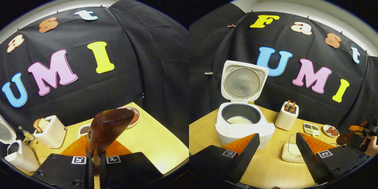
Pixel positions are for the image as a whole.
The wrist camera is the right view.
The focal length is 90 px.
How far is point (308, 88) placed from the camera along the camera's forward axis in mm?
774

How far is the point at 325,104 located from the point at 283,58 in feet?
2.176

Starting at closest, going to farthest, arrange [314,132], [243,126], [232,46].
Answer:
[243,126] < [314,132] < [232,46]

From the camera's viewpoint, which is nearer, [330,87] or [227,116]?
[227,116]

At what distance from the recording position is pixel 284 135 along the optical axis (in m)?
0.510

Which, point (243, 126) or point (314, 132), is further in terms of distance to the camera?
point (314, 132)

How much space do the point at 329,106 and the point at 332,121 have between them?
24.8cm

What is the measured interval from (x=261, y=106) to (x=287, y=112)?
15.68 inches

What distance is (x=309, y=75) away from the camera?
74.5 centimetres

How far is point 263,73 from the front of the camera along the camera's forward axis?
1.415 feet

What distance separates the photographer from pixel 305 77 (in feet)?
2.466

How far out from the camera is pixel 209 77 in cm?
64.0

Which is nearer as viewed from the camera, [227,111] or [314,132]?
[227,111]

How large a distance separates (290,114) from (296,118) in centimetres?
30.3

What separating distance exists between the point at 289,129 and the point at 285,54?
0.732 metres

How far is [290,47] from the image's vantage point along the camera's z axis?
2.264ft

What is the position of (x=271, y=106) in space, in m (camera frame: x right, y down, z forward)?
(-0.120, 0.137, 0.832)

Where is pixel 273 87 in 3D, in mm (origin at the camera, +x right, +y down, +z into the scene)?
(-98, -72, 789)

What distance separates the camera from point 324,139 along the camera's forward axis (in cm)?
52.7

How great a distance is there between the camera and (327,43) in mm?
628

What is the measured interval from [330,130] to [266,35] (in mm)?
1238

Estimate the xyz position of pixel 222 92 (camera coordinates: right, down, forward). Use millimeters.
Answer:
(-328, -14, 370)

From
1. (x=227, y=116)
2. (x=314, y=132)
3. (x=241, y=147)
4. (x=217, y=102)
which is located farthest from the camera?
(x=217, y=102)
